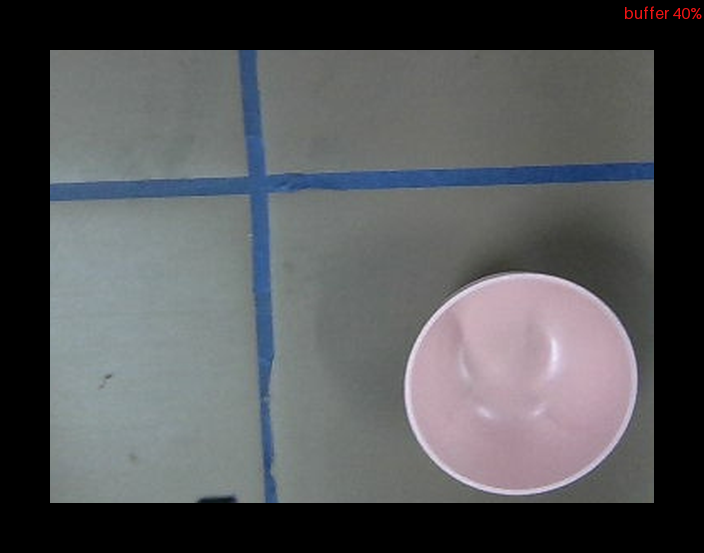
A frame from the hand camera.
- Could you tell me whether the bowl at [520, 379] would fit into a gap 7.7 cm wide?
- no
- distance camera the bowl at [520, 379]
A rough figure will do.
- Estimated at 45 cm.
